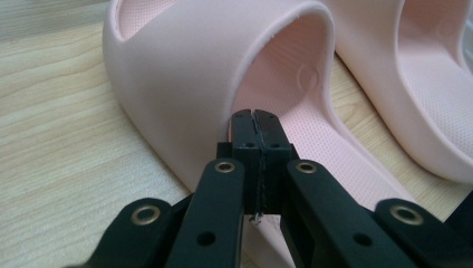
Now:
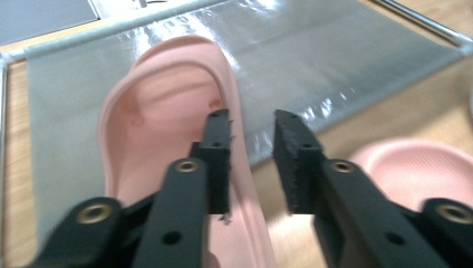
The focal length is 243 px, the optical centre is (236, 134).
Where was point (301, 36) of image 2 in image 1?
out of view
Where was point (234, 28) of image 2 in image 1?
out of view
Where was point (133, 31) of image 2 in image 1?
out of view
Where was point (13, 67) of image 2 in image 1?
out of view
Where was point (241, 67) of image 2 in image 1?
out of view
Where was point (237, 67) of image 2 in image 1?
out of view
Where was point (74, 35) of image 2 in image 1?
out of view
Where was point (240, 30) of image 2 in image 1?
out of view
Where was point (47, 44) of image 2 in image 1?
out of view
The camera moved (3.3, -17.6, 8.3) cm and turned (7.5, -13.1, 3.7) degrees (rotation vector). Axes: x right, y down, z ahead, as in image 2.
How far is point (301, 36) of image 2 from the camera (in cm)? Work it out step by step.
In image 1: out of view, so can't triangulate
Depth by eye ≈ 29.5 cm
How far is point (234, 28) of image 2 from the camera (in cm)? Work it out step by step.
In image 1: out of view, so can't triangulate
Depth by eye ≈ 30.8 cm
